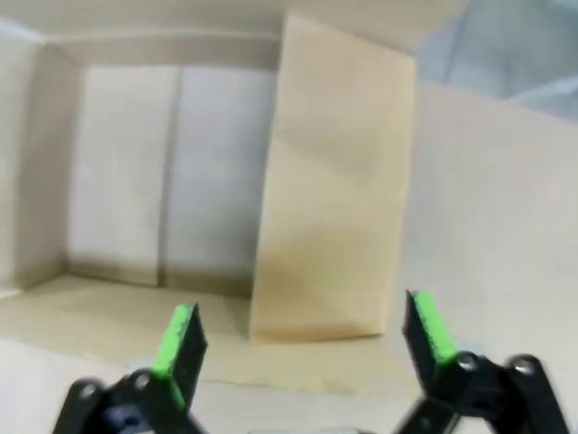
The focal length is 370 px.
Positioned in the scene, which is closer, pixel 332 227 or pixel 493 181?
pixel 332 227

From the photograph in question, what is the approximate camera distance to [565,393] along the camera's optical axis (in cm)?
43.4

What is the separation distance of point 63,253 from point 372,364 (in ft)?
1.177

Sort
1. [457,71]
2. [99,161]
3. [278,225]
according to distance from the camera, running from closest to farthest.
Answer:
[278,225] → [99,161] → [457,71]

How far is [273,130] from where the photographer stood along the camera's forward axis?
0.246m

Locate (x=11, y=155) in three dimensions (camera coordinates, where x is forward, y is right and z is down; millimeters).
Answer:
(276, -255, -58)

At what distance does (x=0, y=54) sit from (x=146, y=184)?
21.2cm

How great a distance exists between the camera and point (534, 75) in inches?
50.28

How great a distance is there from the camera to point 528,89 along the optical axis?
1282 mm

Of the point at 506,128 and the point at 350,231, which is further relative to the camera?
the point at 506,128

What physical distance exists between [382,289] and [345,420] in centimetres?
23.8

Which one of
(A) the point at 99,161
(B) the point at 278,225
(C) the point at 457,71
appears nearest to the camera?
(B) the point at 278,225

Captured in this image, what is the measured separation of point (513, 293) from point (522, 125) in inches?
8.44

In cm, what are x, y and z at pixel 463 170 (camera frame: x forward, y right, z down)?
(40.4, 20.2, -5.4)

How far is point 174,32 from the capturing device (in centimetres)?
27.9

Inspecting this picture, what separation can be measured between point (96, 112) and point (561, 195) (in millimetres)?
593

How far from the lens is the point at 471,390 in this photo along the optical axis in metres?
0.087

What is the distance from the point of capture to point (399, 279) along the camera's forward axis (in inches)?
16.19

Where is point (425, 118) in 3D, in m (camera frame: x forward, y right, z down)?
(0.398, 0.154, -0.113)

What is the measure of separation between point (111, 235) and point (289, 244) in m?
0.242

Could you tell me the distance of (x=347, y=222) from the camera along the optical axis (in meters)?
0.273

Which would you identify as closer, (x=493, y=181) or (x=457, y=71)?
(x=493, y=181)

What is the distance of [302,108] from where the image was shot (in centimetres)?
25.0
